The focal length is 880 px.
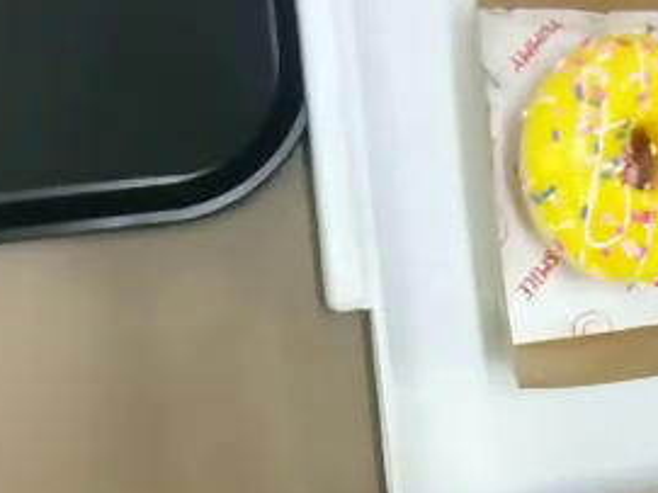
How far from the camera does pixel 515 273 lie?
32.6 centimetres

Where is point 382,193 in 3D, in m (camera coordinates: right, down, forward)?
(0.019, -0.019, 0.315)

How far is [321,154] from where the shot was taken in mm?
292

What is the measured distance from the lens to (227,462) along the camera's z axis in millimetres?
314

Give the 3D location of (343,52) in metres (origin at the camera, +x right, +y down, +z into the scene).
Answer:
(0.005, -0.066, 0.294)

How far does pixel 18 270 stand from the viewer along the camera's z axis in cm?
29.9

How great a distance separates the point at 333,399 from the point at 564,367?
85mm

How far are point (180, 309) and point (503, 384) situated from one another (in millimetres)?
125

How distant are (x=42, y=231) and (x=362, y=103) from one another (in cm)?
12.2

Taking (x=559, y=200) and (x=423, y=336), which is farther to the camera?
(x=423, y=336)

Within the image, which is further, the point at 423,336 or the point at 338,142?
the point at 423,336

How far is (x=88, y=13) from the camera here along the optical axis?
300 millimetres

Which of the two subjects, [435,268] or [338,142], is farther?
[435,268]

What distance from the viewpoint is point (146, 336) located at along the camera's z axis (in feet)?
1.009

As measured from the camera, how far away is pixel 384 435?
30.4 centimetres

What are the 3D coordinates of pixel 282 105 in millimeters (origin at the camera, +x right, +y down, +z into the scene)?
(-17, -50, 310)

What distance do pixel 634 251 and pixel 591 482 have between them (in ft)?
0.330

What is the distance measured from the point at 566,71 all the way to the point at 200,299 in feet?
0.503

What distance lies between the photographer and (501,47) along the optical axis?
1.027 ft

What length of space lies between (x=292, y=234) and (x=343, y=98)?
54 millimetres

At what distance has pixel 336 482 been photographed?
322 millimetres
